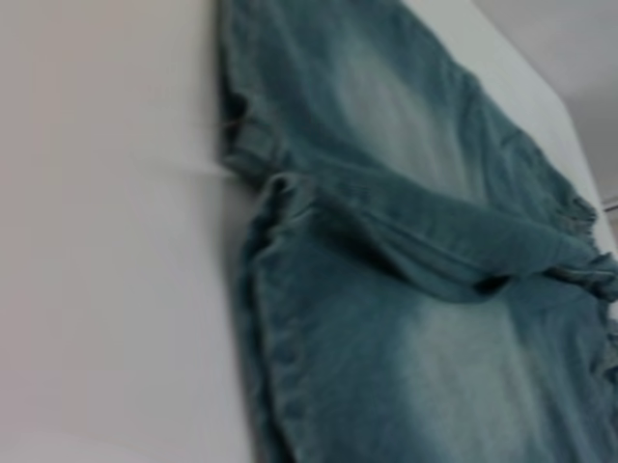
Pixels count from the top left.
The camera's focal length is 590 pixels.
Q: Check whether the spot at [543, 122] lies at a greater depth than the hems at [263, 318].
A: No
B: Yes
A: B
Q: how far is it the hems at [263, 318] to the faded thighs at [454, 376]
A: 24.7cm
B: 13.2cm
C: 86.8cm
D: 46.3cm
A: B
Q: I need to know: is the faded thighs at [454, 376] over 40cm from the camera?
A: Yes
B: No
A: B
